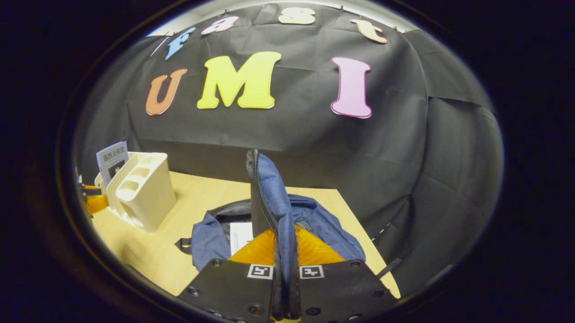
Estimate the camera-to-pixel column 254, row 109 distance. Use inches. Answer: 20.1 inches
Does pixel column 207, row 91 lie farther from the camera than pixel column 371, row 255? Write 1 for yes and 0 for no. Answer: 1
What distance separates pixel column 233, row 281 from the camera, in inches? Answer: 2.0 inches
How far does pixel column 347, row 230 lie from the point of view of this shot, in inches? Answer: 16.1 inches
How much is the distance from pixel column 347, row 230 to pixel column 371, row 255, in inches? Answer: 5.2 inches
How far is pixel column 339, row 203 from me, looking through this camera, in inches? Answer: 22.1 inches
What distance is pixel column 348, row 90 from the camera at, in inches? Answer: 16.8 inches
